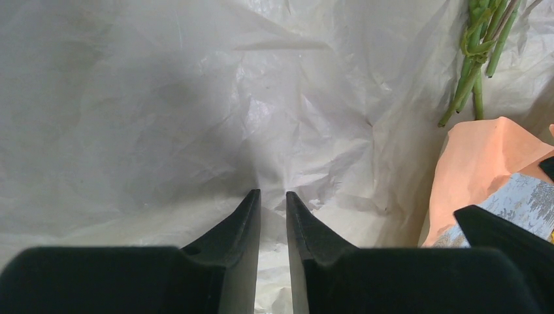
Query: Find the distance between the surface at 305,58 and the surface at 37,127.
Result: Around 10.5 centimeters.
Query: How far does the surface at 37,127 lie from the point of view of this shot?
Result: Around 9.1 centimeters.
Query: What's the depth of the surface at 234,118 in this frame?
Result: Around 12.3 centimeters.
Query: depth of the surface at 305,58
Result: Around 12.9 centimeters.
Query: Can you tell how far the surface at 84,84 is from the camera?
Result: Around 9.3 centimeters.
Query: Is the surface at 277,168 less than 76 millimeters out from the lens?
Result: No.
